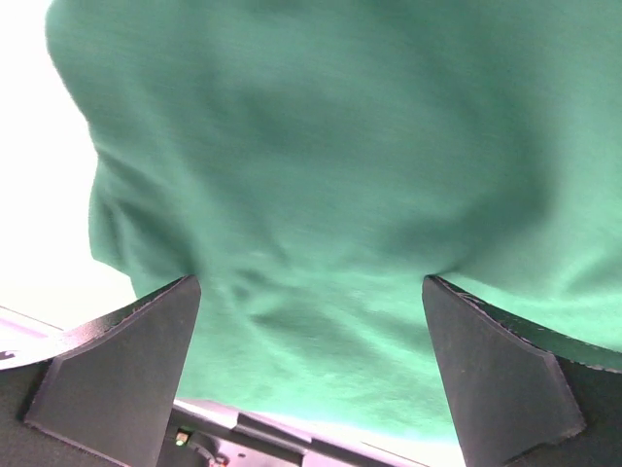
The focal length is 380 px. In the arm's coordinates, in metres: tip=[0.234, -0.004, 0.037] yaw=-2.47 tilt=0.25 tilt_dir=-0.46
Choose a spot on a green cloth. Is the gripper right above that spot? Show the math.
Green cloth: at (309, 156)
Going straight down, the gripper lands at: (305, 279)
Error right in the picture ≈ 0.000 m
Error up in the picture ≈ 0.052 m
Picture right, in the arm's axes = (cos(yaw), sin(yaw)) = (cos(-2.47), sin(-2.47)) = (-0.783, -0.622)
Picture up, in the arm's axes = (-sin(yaw), cos(yaw)) = (0.622, -0.783)
Move = error right * picture right + error up * picture up = 0.000 * (-0.783, -0.622) + 0.052 * (0.622, -0.783) = (0.032, -0.041) m
Goal = tip + move = (0.234, -0.004) + (0.032, -0.041) = (0.266, -0.045) m
Length of the move = sqrt(0.032^2 + (-0.041)^2) = 0.052 m
Lined up (within 0.02 m)? 0.052 >= 0.02, so no
